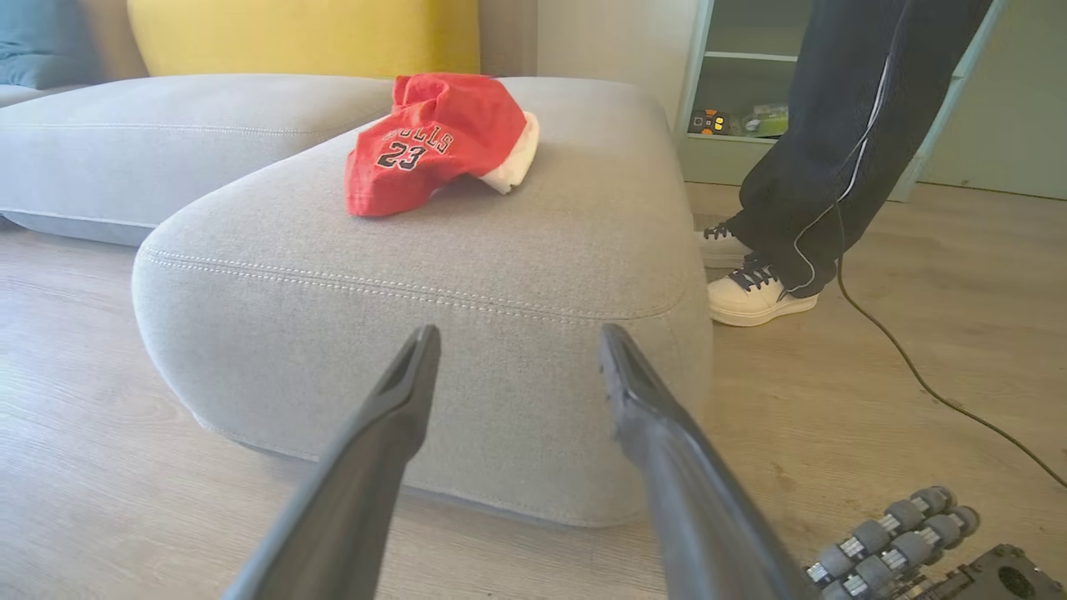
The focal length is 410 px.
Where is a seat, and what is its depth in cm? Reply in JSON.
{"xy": [468, 274], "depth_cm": 31.6}
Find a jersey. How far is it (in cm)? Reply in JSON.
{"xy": [433, 142], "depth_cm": 35.3}
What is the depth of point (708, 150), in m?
1.52
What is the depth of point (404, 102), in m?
0.40
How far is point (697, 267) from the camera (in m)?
0.38
